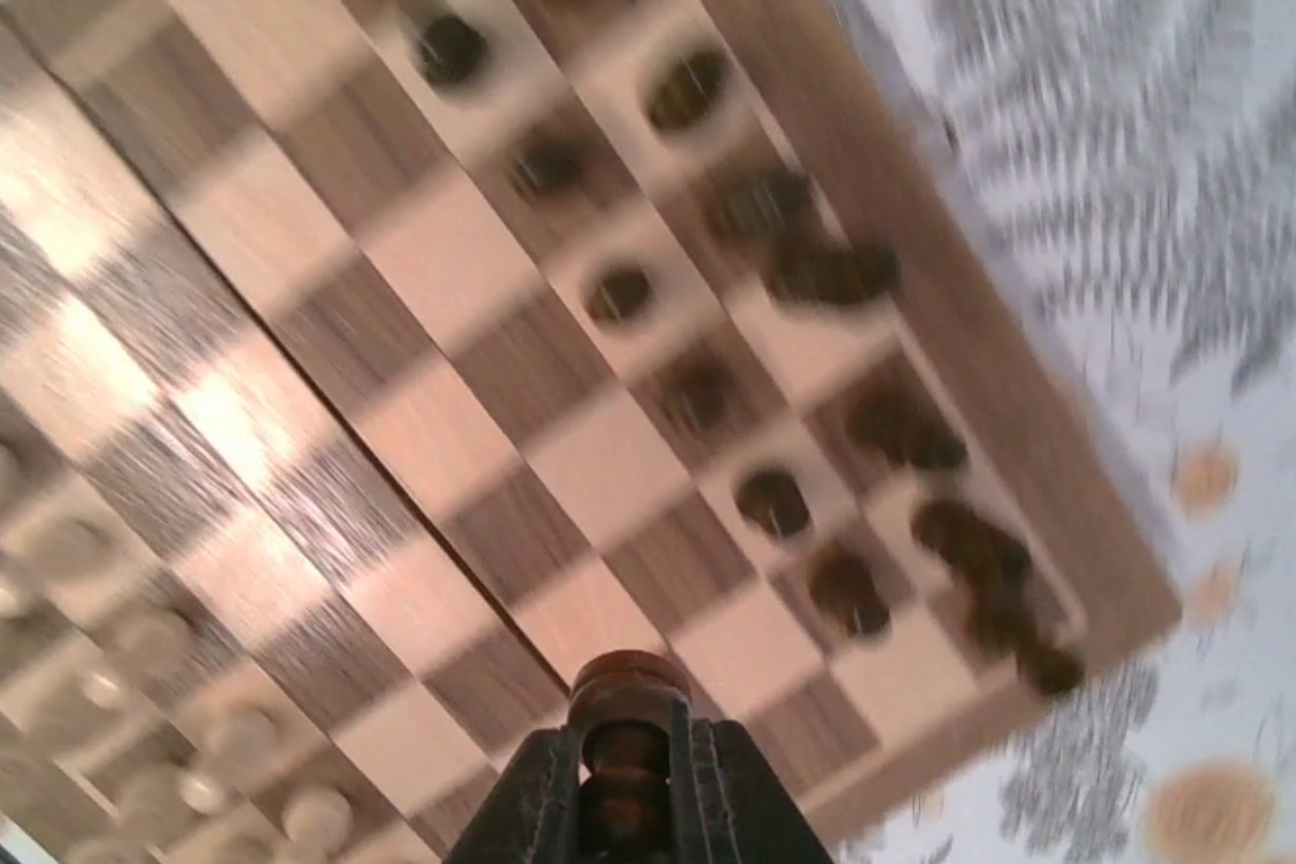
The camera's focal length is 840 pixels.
Estimate depth: the dark pawn at [769, 497]. Round it. Use a full sentence.

From where the picture was taken, the dark pawn at [769, 497] is about 20 centimetres away.

camera to the board at [224, 277] distance pls
Round it. Use a full sentence.

The depth of the board at [224, 277] is 19 centimetres.

